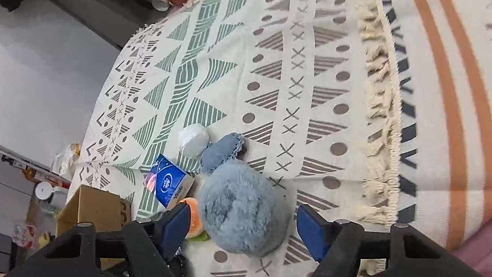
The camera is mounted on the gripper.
object width the blue fluffy ball	0.10 m
larger camera distance the blue fluffy ball or the box at pixel x=104, y=208	the box
